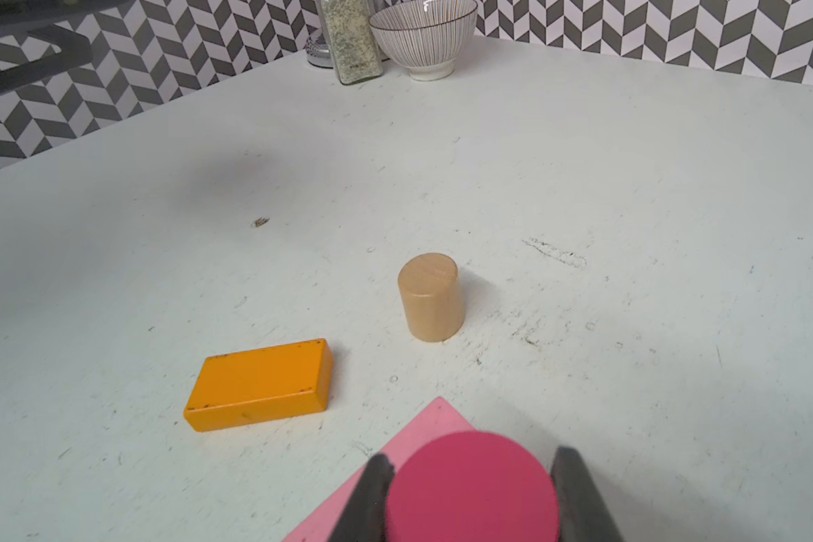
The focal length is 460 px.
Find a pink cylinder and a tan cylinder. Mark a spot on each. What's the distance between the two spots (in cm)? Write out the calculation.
Pink cylinder: at (474, 503), depth ~ 7.4 cm
Tan cylinder: at (427, 279), depth ~ 21.4 cm
Difference in the image plane ~ 2.4 cm
Depth difference = 21.4 - 7.4 = 14.0 cm
Straight-line distance = sqrt(difference in the image plane**2 + depth difference**2) = sqrt(2.4**2 + 14.0**2) = 14.2 cm
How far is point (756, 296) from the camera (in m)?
0.225
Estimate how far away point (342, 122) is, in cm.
44.0
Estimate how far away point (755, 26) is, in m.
0.412
